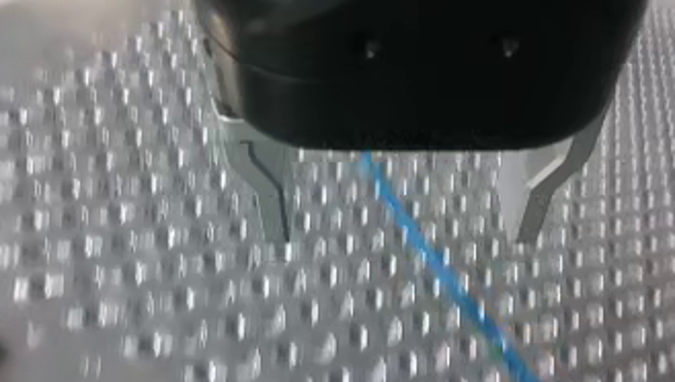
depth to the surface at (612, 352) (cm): 25.7
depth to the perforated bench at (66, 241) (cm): 22.1
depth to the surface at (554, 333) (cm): 25.6
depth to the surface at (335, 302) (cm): 23.5
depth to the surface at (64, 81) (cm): 28.2
